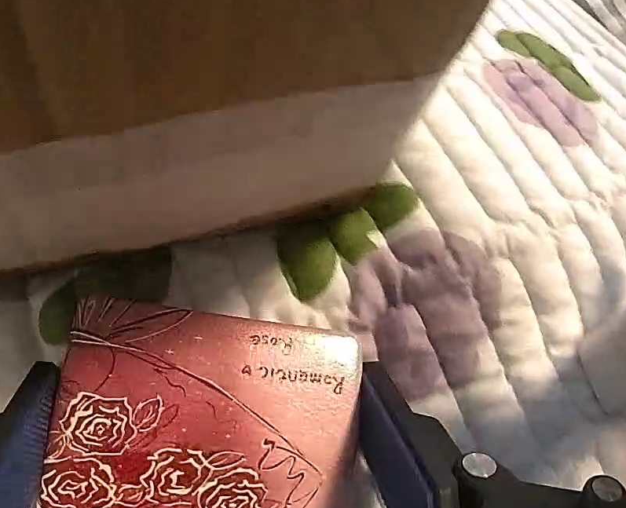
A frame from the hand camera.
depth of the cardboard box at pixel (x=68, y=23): 0.047 m
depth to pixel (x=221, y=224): 0.109 m
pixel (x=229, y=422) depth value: 0.097 m
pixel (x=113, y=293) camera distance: 0.112 m
